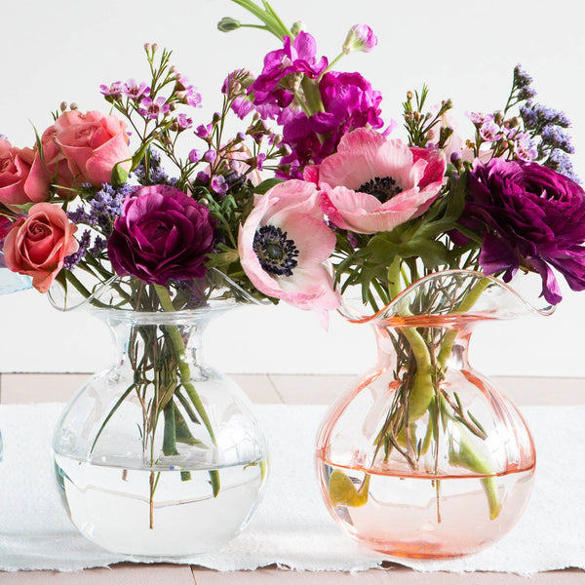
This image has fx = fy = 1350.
**Question:** At what distance from the camera does the pink anemone flower at (290, 248) appear?
**Answer:** 0.694 meters

**Question:** What distance separates the green stem at (185, 374) from the camera?
**Answer:** 0.747 meters

**Question:** What's the as-the-crow-flies distance from the ruffled vase rim at (467, 314) to the green stem at (185, 374)?
**Answer:** 0.158 meters

**Question:** Tell me the distance from the viewpoint to the vase neck at (158, 334).
**Answer:** 0.742 meters

**Question:** Please report the distance between the lens and the spot at pixel (368, 139).
**Answer:** 0.691 meters

**Question:** depth of the ruffled vase rim at (467, 314)
**Answer:** 0.732 meters

**Question:** The spot at pixel (336, 452) closer than 0.4 meters to the lens?
**Answer:** no

